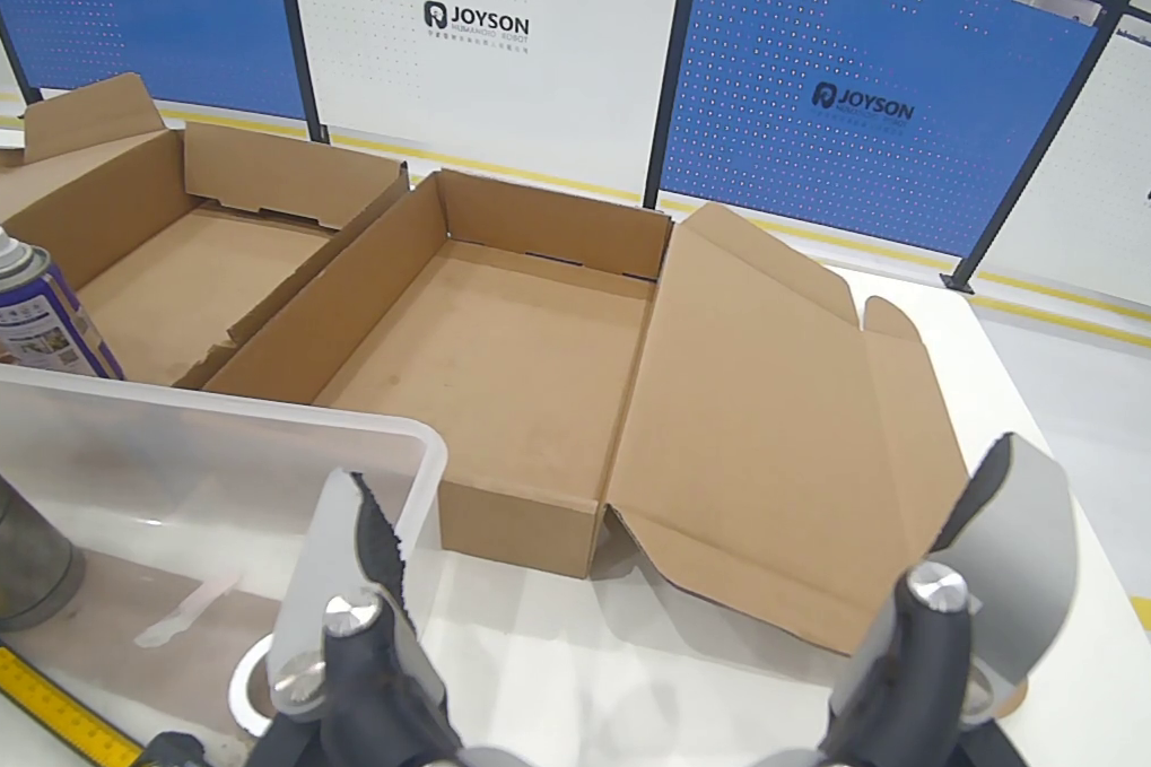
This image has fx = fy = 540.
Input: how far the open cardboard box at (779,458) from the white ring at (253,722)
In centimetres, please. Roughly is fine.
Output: 29 centimeters
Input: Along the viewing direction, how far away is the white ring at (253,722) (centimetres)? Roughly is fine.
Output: 21 centimeters
